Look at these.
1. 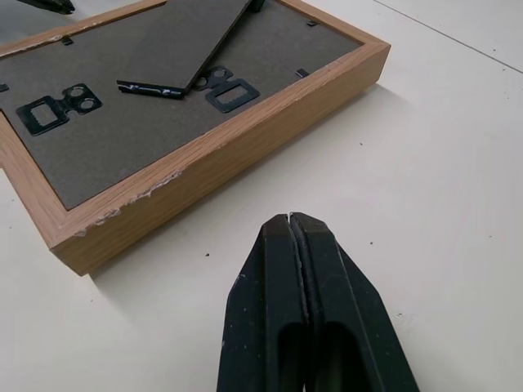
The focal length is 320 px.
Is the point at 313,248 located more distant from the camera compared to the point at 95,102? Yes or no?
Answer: No
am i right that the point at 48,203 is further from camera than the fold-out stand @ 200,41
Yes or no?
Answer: No
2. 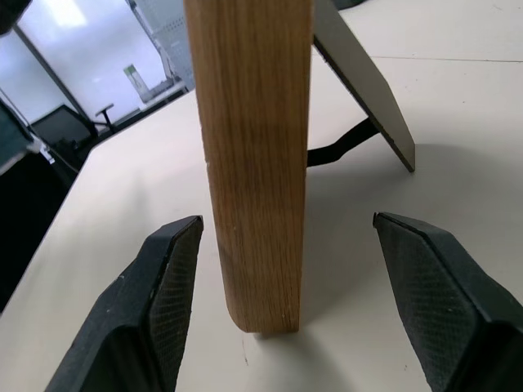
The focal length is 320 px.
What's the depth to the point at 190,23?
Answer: ~8.0 centimeters
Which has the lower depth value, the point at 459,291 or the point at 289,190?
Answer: The point at 459,291
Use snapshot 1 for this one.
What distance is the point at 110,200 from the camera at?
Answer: ~10.5 centimeters
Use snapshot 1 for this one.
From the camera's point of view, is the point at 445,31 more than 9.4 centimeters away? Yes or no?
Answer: Yes
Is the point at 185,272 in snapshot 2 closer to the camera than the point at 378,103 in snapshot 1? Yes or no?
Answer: Yes
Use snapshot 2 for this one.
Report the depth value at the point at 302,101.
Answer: ~7.8 centimeters
